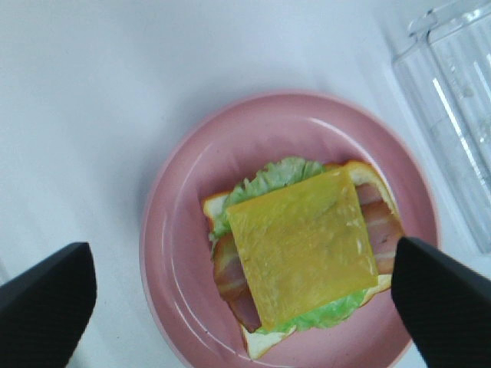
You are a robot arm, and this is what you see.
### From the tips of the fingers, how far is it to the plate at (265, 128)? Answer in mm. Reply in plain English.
The distance separating the plate at (265, 128) from the fingertips is 170 millimetres.

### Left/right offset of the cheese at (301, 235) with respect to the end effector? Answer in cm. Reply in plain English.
The left-right offset of the cheese at (301, 235) with respect to the end effector is 4 centimetres right.

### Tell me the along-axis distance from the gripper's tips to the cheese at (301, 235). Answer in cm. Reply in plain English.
Ignoring sideways offset, the cheese at (301, 235) is ahead of the fingertips along the gripper's pointing direction by 12 centimetres.

